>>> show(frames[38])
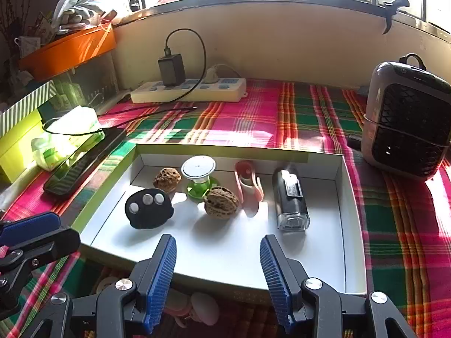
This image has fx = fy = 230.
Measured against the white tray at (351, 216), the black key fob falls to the left in the image.
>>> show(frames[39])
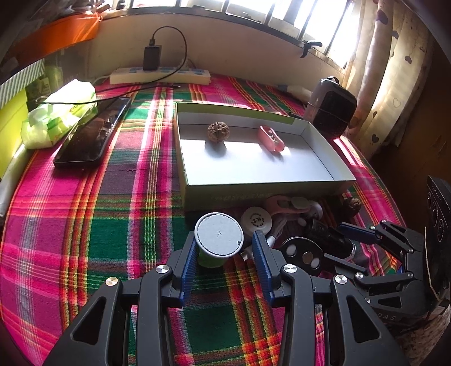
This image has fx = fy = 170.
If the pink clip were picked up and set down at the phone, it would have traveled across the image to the left.
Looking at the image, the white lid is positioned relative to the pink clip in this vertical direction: down.
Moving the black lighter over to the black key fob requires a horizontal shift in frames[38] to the left.
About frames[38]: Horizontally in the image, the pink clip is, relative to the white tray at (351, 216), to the left.
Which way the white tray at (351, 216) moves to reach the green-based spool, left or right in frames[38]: left.
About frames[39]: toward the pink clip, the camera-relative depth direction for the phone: farther
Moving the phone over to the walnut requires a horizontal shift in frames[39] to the right.
